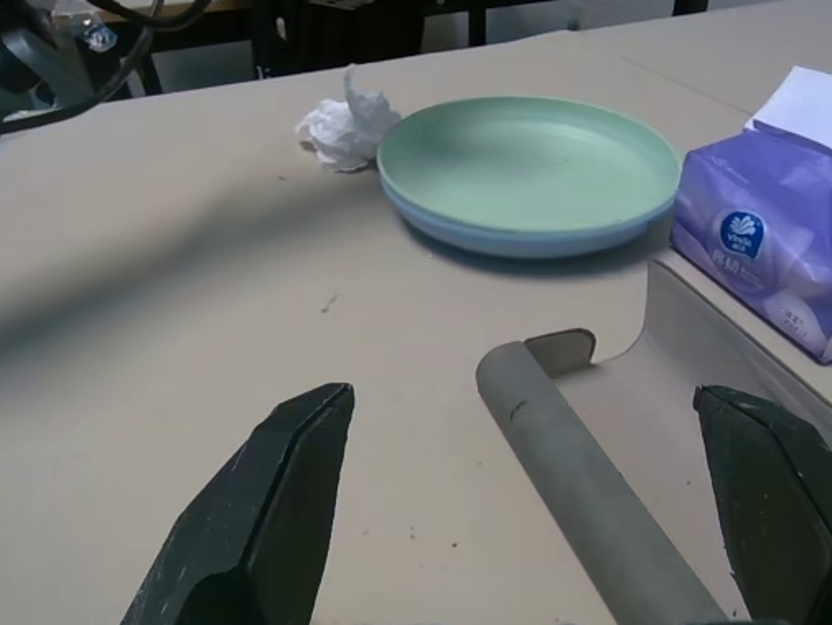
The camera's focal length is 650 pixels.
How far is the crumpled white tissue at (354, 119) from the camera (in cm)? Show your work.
True size ≈ 6.5 cm
Endpoints: (318, 160), (380, 92)
Apparent size = √((380 - 318)² + (160 - 92)²) = 92 px
Depth = focal length · true size / apparent size = 650 · 6.5 / 92 = 45.9 cm
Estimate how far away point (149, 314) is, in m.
0.33
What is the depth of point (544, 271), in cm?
35.5
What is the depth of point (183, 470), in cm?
24.8
